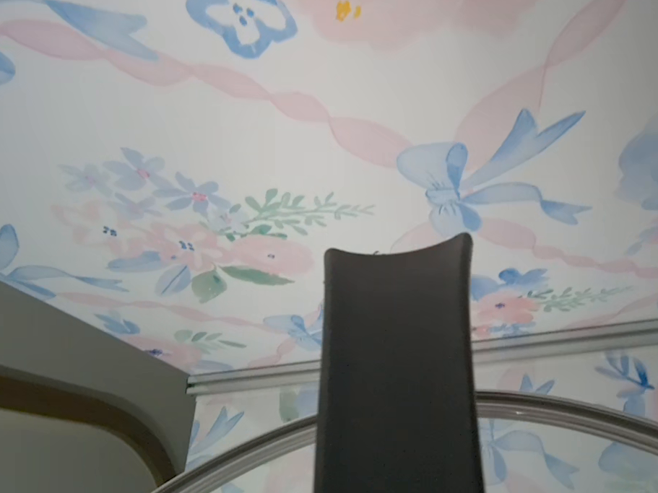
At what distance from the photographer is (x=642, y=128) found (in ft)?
1.151

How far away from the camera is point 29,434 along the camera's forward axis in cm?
132.4

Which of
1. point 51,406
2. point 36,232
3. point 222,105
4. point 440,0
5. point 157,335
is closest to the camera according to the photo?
point 440,0

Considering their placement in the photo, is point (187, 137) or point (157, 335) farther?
point (157, 335)

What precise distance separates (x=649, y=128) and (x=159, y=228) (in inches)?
18.12

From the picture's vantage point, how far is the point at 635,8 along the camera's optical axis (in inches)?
11.19

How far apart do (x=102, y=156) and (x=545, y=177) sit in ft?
1.239

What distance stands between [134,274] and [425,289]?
566mm

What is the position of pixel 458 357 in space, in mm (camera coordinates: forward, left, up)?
(100, -28, -23)

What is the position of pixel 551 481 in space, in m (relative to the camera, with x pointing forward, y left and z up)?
(0.670, -0.343, -0.339)

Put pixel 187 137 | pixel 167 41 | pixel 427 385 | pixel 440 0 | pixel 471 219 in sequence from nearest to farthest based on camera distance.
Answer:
pixel 427 385
pixel 440 0
pixel 167 41
pixel 187 137
pixel 471 219

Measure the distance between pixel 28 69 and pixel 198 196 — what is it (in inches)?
5.78

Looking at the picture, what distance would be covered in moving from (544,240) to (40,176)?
474mm

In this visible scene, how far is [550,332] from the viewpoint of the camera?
65.6 centimetres

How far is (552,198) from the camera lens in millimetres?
427

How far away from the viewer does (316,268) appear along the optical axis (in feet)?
1.874

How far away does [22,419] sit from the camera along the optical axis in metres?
1.314

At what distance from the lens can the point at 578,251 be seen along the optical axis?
48.9cm

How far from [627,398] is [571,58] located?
0.584 metres

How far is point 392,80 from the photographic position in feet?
1.159

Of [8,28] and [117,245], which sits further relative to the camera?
[117,245]

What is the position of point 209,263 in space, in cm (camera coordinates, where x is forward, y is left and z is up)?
(58.7, 13.1, -2.2)

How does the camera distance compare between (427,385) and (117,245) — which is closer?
(427,385)
